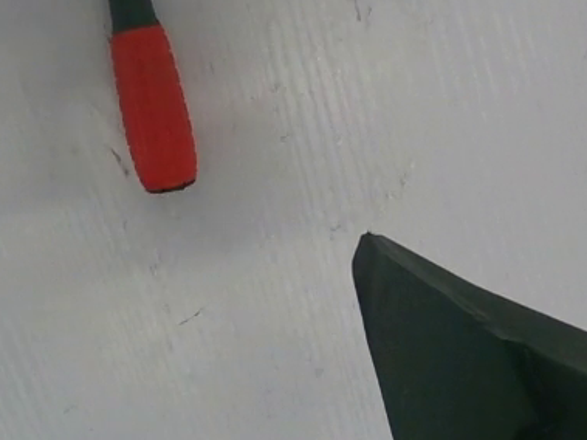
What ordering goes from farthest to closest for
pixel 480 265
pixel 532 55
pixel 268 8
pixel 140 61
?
pixel 480 265 > pixel 532 55 > pixel 268 8 > pixel 140 61

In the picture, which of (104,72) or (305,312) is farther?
(305,312)

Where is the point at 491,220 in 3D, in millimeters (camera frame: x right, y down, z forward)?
(73, 0, 273)

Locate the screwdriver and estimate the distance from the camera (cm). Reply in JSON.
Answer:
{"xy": [152, 107], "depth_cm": 21.0}

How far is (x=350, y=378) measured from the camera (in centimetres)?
28.3

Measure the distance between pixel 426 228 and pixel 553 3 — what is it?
0.092 metres

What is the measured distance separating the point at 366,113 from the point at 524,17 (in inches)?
2.54

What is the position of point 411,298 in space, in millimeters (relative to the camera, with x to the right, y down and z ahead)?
(19, 13, 122)

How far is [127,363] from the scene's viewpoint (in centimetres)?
26.2

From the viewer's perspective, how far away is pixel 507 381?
0.298ft

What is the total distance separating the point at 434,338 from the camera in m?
0.113

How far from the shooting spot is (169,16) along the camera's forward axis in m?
0.223

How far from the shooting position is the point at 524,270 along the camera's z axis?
28.2 cm

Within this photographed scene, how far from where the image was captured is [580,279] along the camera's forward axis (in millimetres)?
289

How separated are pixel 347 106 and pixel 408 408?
5.58 inches

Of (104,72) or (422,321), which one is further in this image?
(104,72)

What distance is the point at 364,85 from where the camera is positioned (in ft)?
0.807

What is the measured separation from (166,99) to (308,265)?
0.089m
